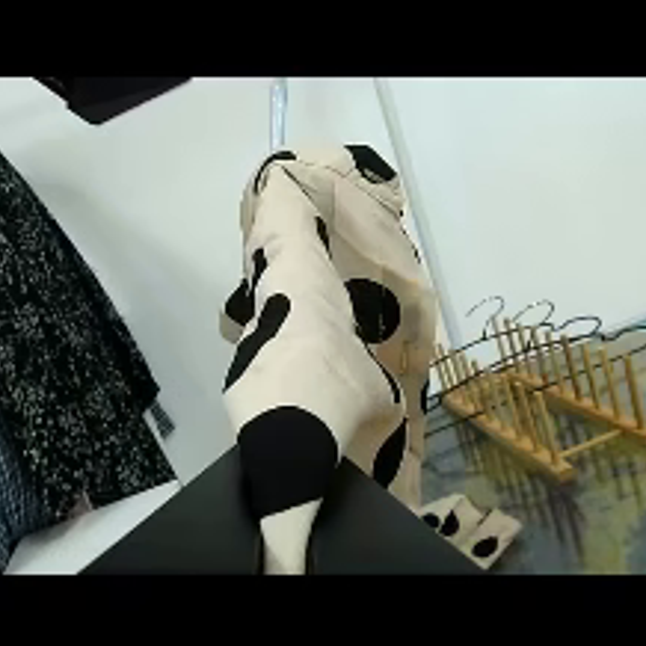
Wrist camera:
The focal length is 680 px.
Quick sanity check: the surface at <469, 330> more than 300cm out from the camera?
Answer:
No
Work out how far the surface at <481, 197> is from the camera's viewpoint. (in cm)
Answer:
123.4cm
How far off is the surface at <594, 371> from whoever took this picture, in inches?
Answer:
39.5in
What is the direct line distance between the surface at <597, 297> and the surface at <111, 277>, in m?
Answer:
0.926m
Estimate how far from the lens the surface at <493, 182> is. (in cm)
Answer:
122.9cm
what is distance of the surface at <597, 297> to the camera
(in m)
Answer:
1.274m
